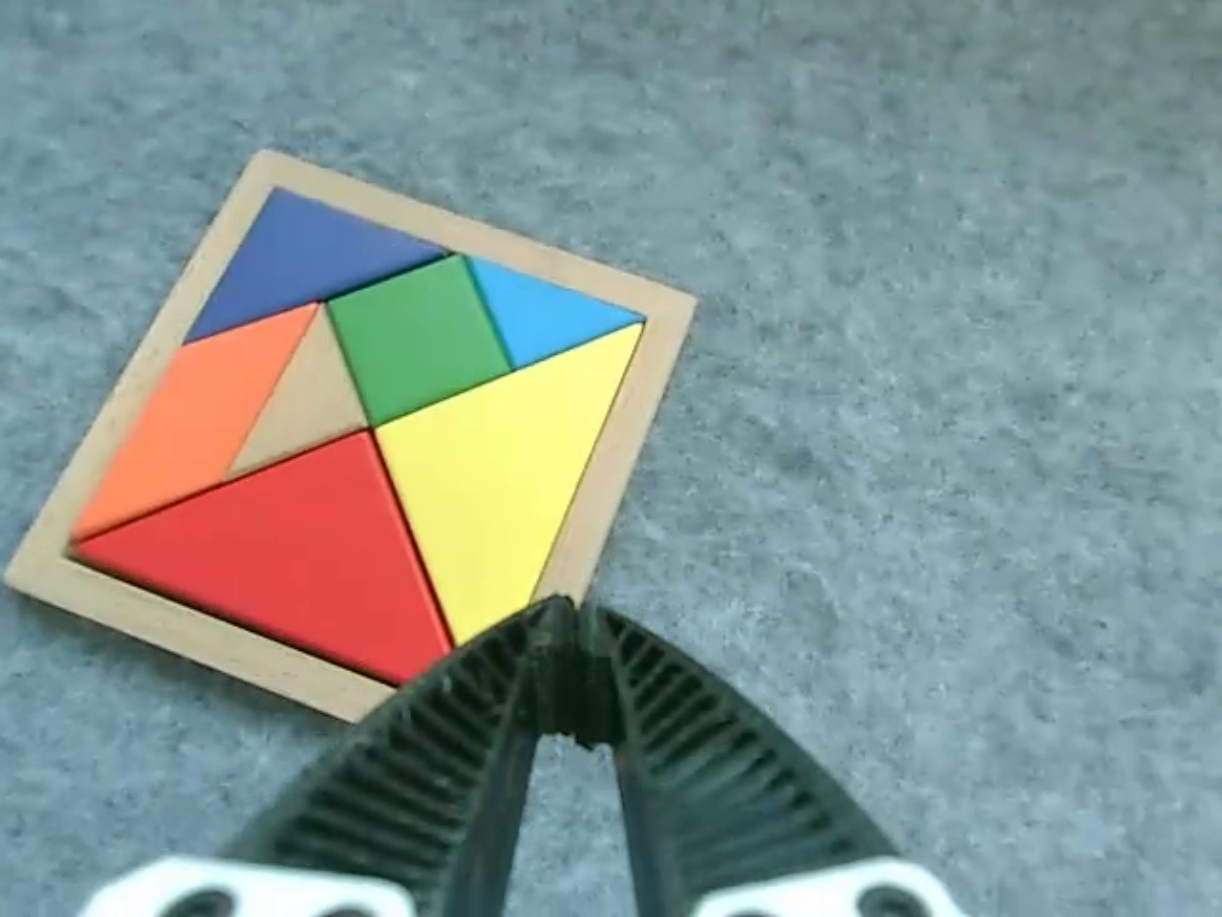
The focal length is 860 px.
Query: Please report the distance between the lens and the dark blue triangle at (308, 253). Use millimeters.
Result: Maybe 214mm.
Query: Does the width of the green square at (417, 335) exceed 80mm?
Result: nope
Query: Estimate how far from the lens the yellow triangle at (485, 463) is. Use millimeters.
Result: Around 199mm.
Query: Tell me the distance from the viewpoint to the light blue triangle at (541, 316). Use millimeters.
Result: Roughly 211mm from the viewpoint.
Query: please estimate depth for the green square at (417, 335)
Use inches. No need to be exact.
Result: Somewhere near 8in.
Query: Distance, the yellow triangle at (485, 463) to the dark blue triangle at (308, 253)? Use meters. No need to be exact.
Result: Close to 0.07m.
